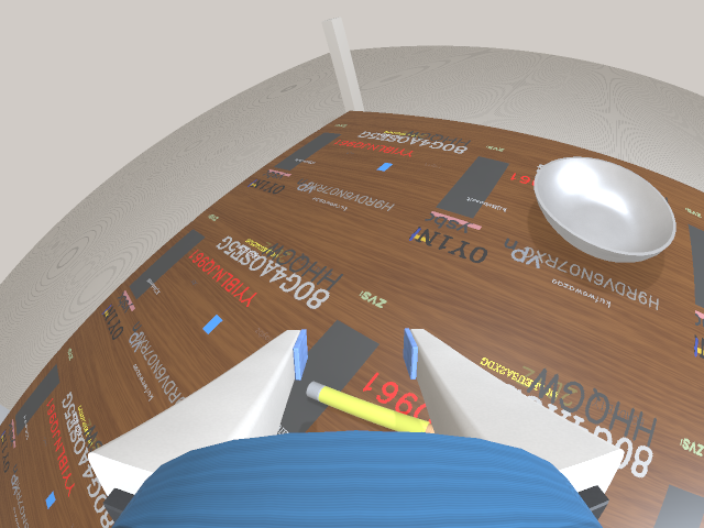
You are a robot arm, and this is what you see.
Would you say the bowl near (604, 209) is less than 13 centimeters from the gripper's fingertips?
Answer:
nope
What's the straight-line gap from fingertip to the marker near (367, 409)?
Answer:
6.0 centimeters
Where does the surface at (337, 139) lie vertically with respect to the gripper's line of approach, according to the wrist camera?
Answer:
up by 17.6 centimeters
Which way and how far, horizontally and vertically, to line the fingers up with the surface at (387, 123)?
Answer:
right by 5.2 centimeters, then up by 20.4 centimeters
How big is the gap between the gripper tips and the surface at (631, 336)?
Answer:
19.9 centimeters
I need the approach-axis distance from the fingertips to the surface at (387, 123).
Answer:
37.1 centimeters
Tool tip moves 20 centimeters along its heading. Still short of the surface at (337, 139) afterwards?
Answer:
yep
